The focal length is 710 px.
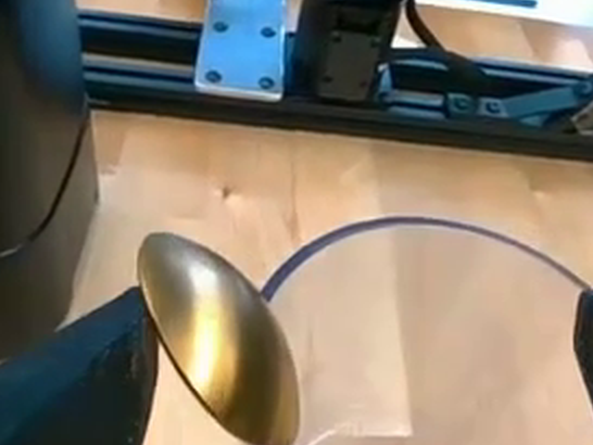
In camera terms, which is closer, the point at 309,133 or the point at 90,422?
the point at 90,422

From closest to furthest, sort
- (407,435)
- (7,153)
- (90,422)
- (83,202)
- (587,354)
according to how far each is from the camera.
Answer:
(90,422), (587,354), (7,153), (407,435), (83,202)

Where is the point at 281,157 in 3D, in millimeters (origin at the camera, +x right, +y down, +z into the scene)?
(-9, -37, 396)

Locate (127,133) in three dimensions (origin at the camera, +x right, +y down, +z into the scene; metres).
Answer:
(-0.094, -0.050, 0.390)

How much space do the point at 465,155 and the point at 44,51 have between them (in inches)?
10.62

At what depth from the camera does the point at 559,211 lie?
404mm

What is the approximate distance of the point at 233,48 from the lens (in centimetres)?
42.5

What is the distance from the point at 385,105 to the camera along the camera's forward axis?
41.9 cm

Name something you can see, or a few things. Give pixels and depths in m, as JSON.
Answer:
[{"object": "small spoon", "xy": [220, 365], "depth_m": 0.103}]

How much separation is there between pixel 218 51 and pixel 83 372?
0.36 m

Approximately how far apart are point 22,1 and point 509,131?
0.30 m

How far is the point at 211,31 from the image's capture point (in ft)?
1.43

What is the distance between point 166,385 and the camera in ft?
0.94

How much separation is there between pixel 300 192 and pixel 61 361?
305 millimetres

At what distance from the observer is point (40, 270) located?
26.6 centimetres

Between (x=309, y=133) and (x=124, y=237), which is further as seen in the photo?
(x=309, y=133)

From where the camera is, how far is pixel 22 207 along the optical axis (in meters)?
0.24

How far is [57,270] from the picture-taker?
0.923 ft
